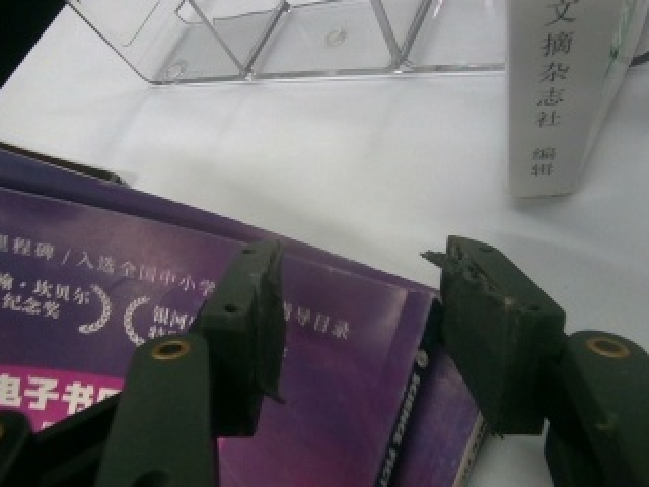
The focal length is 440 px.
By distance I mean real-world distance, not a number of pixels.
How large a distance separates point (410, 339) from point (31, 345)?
0.099 meters

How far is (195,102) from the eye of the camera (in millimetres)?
219

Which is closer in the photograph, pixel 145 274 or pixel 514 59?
pixel 514 59

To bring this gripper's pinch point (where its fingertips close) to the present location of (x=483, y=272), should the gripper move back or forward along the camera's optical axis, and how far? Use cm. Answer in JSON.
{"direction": "back", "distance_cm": 3.5}

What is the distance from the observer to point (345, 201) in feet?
0.487

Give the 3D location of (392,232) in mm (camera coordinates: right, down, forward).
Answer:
(21, -3, 135)

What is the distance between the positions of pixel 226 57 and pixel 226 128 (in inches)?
1.88

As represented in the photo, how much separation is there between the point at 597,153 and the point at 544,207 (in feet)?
0.069

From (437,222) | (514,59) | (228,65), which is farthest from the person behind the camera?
(228,65)

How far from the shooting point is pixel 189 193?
0.187 meters

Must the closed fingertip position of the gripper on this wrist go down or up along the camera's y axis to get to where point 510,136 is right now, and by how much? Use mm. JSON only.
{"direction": "up", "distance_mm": 31}

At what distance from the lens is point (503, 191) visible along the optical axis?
0.413ft

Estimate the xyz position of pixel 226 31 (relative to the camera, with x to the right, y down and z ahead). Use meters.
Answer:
(-0.052, -0.113, 0.234)

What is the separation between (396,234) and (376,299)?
43 mm

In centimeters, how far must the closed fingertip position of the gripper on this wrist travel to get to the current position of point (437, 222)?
3.3

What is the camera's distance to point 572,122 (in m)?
0.093

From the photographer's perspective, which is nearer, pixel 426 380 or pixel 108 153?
pixel 426 380

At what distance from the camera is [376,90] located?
16.8cm

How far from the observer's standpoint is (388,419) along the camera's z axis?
0.102 metres

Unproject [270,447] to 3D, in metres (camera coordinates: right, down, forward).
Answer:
(-0.012, 0.045, 0.098)

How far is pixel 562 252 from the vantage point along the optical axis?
111 millimetres

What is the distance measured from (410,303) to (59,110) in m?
0.291

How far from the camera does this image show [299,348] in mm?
99

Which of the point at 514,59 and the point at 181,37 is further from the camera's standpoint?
the point at 181,37

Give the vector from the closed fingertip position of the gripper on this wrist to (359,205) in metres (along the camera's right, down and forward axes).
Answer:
(0.003, -0.019, 0.033)

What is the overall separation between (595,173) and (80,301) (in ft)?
0.470

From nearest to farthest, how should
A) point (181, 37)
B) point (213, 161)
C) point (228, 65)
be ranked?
point (213, 161)
point (228, 65)
point (181, 37)
